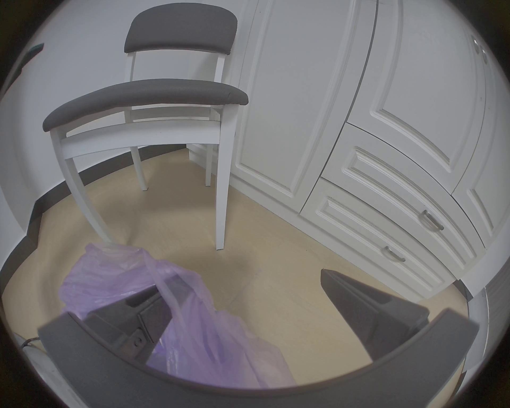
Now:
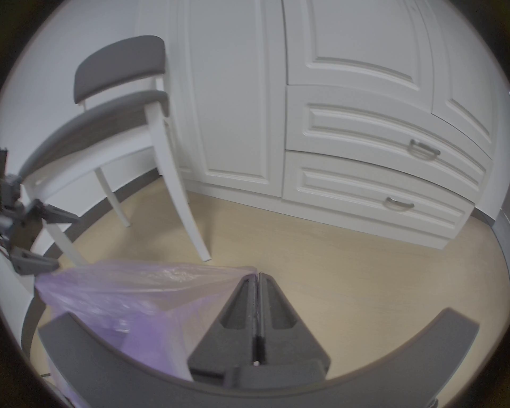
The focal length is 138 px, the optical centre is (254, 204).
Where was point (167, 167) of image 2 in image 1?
[224, 167]
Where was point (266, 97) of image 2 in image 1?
[322, 124]
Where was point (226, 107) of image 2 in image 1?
[281, 116]
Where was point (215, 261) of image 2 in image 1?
[226, 252]
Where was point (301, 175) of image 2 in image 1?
[324, 202]
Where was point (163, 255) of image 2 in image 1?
[177, 231]
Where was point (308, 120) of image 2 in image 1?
[350, 161]
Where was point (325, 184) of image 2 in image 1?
[341, 217]
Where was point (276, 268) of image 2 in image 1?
[277, 274]
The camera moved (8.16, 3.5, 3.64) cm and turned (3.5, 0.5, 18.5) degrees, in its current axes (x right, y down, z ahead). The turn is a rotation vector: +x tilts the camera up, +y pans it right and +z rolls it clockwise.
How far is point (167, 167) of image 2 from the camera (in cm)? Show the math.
Same point in image 1: (224, 167)
Lens distortion: too large to triangulate
Depth by eye ≈ 22.0 cm
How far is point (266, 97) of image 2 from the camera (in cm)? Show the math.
Same point in image 1: (322, 124)
Lens distortion: too large to triangulate
Depth by eye ≈ 32.5 cm
